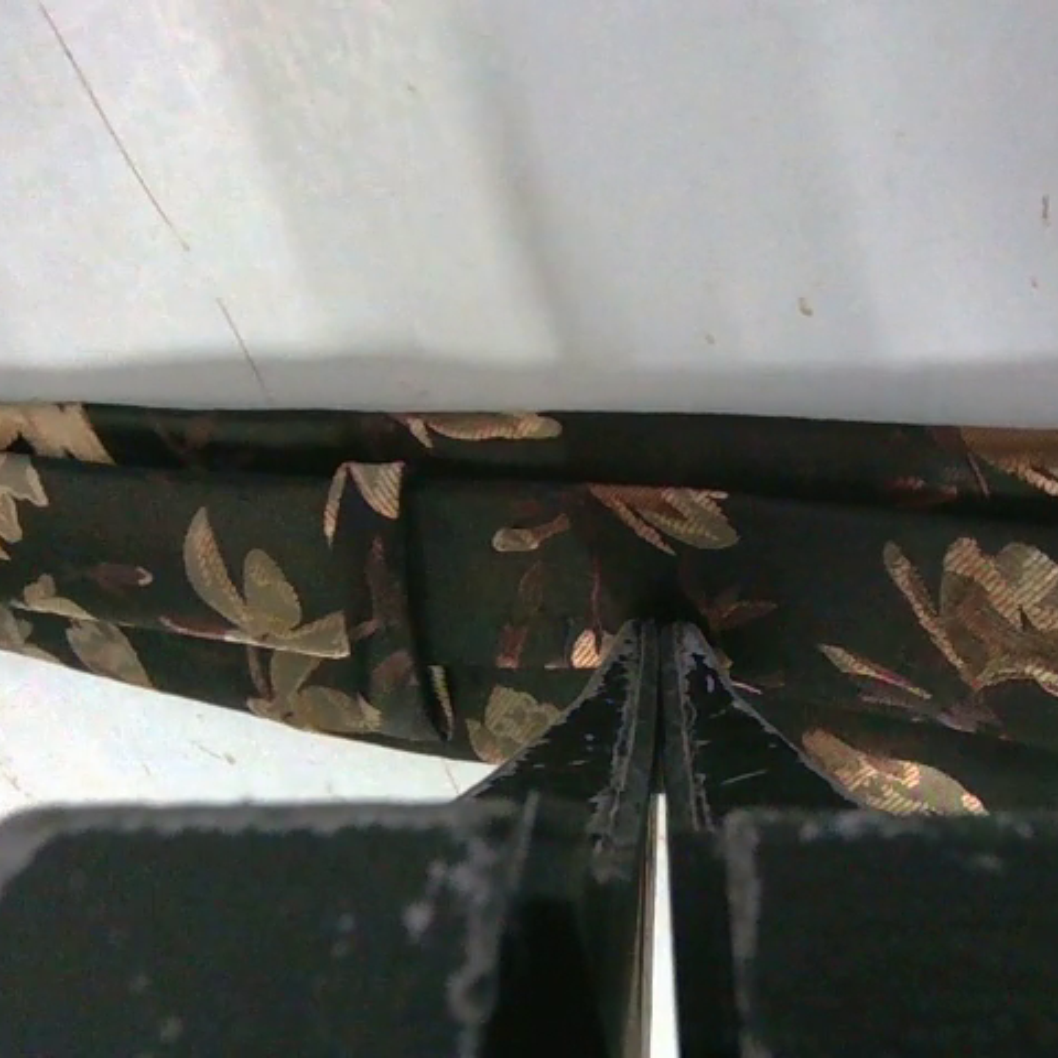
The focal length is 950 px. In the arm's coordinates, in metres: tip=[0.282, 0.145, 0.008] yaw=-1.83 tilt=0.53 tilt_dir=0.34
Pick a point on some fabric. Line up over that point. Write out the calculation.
Fabric: at (1041, 618)
Going straight down, the gripper lands at: (670, 625)
Gap right in the picture ≈ 0.054 m
Gap up in the picture ≈ 0.019 m
Picture right, in the arm's axes = (cos(yaw), sin(yaw)) = (cos(-1.83), sin(-1.83)) = (-0.256, -0.967)
Picture up, in the arm's axes = (-sin(yaw), cos(yaw)) = (0.967, -0.256)
Move = gap right * picture right + gap up * picture up = 0.054 * (-0.256, -0.967) + 0.019 * (0.967, -0.256) = (0.005, -0.057) m
New position = tip + move = (0.282, 0.145) + (0.005, -0.057) = (0.287, 0.088) m
Length of the move = sqrt(0.005^2 + (-0.057)^2) = 0.057 m
Lined up before moving (within 0.02 m)? 0.057 >= 0.02, so no
